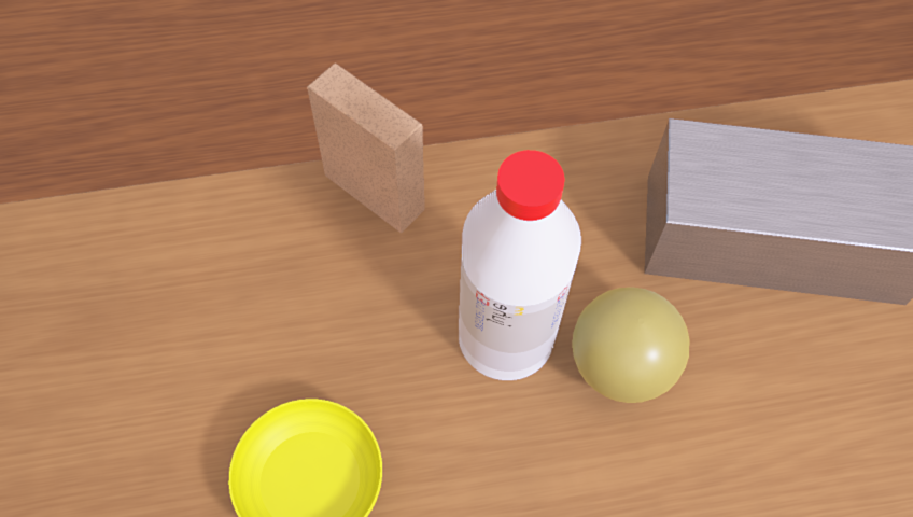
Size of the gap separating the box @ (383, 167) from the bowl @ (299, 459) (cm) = 12.8
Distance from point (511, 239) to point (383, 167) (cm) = 14.2
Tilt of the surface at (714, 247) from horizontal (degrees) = 90
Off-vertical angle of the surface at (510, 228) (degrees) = 25
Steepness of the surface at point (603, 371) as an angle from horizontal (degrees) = 64
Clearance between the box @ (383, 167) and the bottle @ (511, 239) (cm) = 6.8
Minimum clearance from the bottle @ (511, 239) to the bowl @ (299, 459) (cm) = 7.5
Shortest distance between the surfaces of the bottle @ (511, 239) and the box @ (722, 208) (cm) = 7.0
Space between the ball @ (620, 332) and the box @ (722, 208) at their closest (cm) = 3.3
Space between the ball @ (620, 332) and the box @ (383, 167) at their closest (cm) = 13.0
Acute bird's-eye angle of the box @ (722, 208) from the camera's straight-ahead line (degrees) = 84
